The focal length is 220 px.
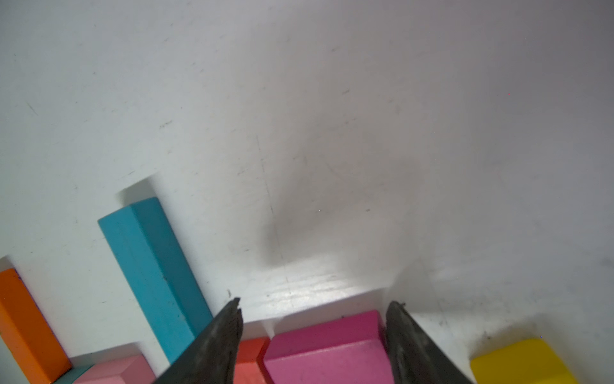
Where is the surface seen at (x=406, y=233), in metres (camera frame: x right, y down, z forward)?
(0.042, 0.016, 0.090)

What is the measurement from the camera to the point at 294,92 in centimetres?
8.8

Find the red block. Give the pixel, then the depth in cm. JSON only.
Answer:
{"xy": [253, 359], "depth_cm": 10.7}

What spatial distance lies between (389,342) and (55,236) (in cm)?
21.1

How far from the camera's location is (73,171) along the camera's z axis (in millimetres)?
125

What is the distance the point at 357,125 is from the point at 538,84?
58 mm

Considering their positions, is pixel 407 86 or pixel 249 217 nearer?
pixel 407 86

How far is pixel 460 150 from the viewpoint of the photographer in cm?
7.9

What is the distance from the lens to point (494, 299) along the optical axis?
0.286 ft

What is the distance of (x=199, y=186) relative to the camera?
0.353ft

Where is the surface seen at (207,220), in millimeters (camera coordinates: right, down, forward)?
(-51, 14, 111)

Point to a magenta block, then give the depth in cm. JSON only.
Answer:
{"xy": [332, 351], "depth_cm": 9.4}

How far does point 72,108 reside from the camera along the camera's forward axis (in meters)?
0.116

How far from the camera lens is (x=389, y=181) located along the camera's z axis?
0.284ft

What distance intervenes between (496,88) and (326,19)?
0.063 m

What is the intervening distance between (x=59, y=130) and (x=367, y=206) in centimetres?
17.2

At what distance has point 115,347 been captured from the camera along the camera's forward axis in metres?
0.156

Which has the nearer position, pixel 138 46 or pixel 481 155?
pixel 481 155
